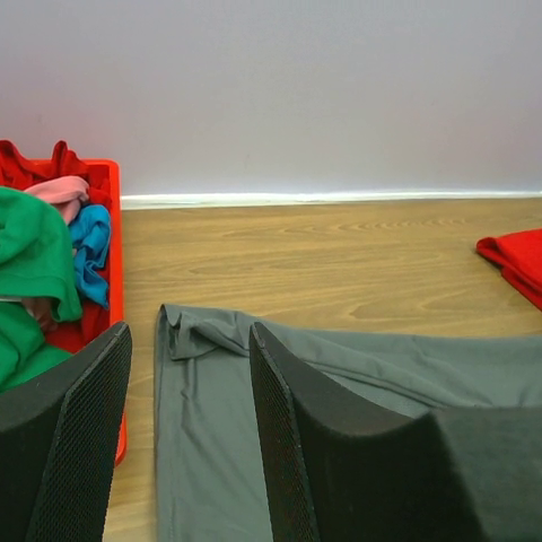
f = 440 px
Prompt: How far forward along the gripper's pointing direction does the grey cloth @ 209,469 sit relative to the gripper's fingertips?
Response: 4.7cm

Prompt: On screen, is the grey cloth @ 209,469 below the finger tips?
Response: yes

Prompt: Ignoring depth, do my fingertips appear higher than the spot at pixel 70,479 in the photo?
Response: yes

